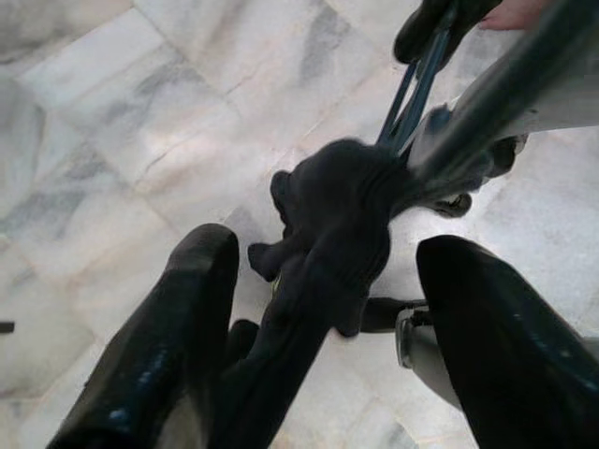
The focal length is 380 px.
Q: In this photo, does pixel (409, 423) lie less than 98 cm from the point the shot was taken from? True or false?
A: True.
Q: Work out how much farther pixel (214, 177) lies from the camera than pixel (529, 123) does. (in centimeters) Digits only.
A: 47.7
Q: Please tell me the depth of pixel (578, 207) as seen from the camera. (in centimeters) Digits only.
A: 75.3
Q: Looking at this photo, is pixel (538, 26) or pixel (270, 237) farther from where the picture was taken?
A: pixel (270, 237)
